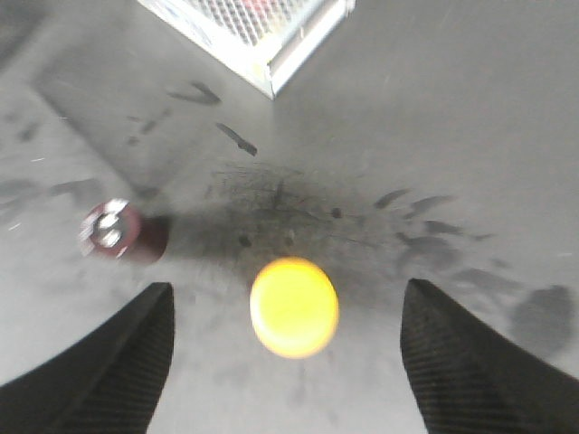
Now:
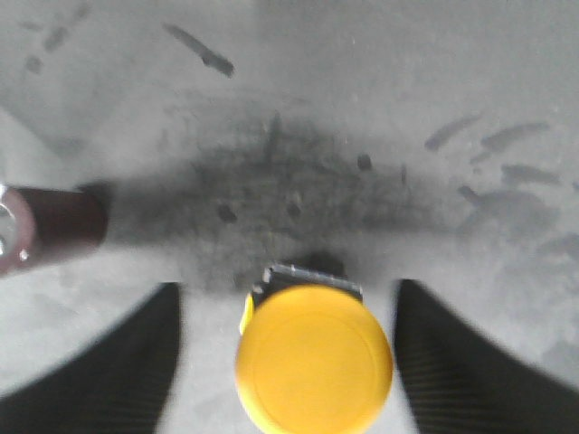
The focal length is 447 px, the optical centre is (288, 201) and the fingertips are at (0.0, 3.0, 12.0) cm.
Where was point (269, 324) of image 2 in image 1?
[269, 280]
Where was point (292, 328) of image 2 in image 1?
[283, 282]
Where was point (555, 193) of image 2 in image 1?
[460, 241]
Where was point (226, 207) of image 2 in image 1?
[245, 236]
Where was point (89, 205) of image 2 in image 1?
[159, 228]
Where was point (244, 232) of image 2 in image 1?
[256, 254]
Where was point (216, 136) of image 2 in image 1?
[242, 191]
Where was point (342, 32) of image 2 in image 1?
[325, 133]
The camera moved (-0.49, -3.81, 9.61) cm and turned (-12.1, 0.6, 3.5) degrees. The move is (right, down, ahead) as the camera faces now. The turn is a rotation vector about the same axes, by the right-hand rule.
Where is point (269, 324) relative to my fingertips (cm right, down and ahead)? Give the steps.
Same point in image 1: (269, 280)
Lens distortion: small
Corrected for the turn = (269, 280) rotated by (12.1, -0.6, -3.5) degrees = (267, 186)
Shift in y = 186 - 324 = -138 px
Pixels from centre = 186 - 201 = -15 px
Depth = (focal length * move down - pixels from centre * move ahead) / shift = (447 * (-3.81) - (-15) * 9.61) / (-138) = (-1703.07 - (-144.15)) / (-138) = -1558.92 / (-138) = 11.3 cm
Right of the camera = (x - centre x) * depth / focal length = (269 - 288) * 11.3 / 447 = -0.5 cm
Down from the camera = (y - centre y) * depth / focal length = (324 - 201) * 11.3 / 447 = 3.1 cm
Offset = (right, down, depth) - fingertips = (-0.5, 3.1, 11.3) - (0.0, 3.0, 12.0) = (-0.5, 0.1, -0.7) cm
Between the fingers? yes
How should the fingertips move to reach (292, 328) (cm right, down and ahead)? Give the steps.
Same point in image 1: (283, 282)
Lens distortion: small
Corrected for the turn = (283, 282) rotated by (12.1, -0.6, -3.5) degrees = (280, 187)
Shift in y = 187 - 328 = -141 px
Pixels from centre = 187 - 201 = -14 px
Depth = (focal length * move down - pixels from centre * move ahead) / shift = (447 * (-3.81) - (-14) * 9.61) / (-141) = (-1703.07 - (-134.54)) / (-141) = -1568.53 / (-141) = 11.1 cm
Right of the camera = (x - centre x) * depth / focal length = (292 - 288) * 11.1 / 447 = 0.1 cm
Down from the camera = (y - centre y) * depth / focal length = (328 - 201) * 11.1 / 447 = 3.2 cm
Offset = (right, down, depth) - fingertips = (0.1, 3.2, 11.1) - (0.0, 3.0, 12.0) = (0.1, 0.2, -0.9) cm
Between the fingers? yes
